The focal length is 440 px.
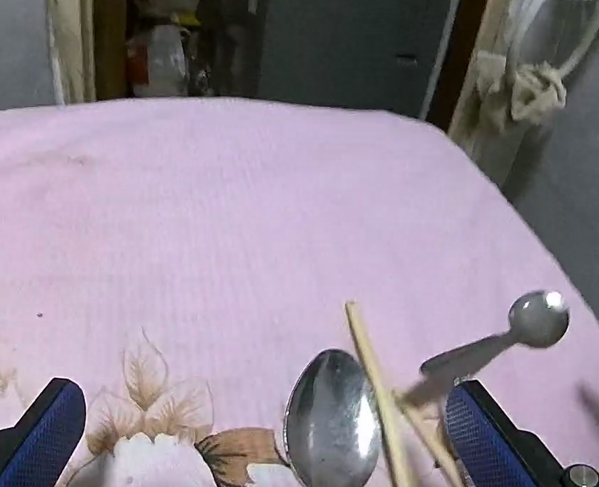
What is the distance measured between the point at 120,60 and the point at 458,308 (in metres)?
1.45

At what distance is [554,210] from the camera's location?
0.74 meters

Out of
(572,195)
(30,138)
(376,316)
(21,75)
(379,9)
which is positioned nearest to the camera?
(376,316)

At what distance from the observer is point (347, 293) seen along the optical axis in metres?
0.21

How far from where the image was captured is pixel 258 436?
5.64 inches

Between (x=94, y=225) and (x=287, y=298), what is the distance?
4.06 inches

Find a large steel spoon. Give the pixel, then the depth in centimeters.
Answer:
[334,432], 14.1 centimeters

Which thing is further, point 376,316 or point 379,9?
point 379,9

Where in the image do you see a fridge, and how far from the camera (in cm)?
(344, 18), 94.6 cm

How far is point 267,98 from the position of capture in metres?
1.03

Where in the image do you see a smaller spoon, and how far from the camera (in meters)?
(533, 321), 0.211 meters

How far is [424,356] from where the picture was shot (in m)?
0.19

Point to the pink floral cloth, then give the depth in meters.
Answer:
(167, 225), 0.217 meters

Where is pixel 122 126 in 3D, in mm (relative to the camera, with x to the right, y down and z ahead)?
(-118, -80, 273)

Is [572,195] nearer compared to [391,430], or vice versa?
[391,430]

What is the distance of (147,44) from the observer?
4.398ft

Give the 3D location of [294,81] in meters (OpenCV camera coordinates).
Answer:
(-0.009, -0.393, 1.019)

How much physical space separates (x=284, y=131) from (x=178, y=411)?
22.5 cm

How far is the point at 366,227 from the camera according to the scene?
25.0 cm

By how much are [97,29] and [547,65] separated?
2.363 ft

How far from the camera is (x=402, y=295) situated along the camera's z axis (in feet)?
0.70
